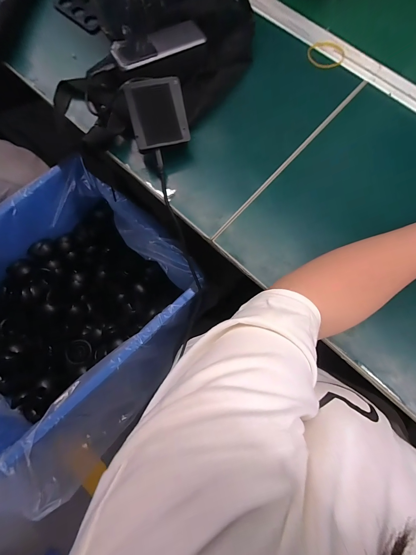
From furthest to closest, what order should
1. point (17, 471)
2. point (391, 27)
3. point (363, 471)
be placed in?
point (391, 27)
point (17, 471)
point (363, 471)

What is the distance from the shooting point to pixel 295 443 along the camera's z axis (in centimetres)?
15.5

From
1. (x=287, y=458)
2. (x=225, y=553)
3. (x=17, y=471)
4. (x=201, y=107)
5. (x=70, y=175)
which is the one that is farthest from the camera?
(x=70, y=175)

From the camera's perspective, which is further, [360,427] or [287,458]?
[360,427]

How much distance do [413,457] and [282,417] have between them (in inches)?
6.41

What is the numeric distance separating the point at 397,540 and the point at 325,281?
24.4 centimetres

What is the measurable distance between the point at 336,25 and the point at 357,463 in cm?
118.8

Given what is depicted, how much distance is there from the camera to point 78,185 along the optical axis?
623 millimetres

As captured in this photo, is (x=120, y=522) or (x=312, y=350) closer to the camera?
(x=120, y=522)

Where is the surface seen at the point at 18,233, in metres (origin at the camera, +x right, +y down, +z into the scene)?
(-0.424, -0.099, 0.601)

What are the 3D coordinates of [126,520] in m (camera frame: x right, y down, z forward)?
(-0.035, 0.105, 0.116)

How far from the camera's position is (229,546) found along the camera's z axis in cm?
10.9

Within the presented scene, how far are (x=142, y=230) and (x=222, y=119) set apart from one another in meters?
0.258

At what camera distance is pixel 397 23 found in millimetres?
751

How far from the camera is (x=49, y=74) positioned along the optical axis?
440 mm

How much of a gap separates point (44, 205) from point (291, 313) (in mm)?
600

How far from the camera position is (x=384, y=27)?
77.8 centimetres

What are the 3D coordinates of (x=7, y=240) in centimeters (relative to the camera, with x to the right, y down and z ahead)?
(-44.5, -8.1, 59.6)

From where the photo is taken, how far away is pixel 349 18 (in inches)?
32.37

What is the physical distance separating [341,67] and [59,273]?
72.2cm

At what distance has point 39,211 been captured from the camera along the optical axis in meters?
0.601

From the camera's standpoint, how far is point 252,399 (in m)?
0.169

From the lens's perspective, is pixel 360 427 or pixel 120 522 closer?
pixel 120 522
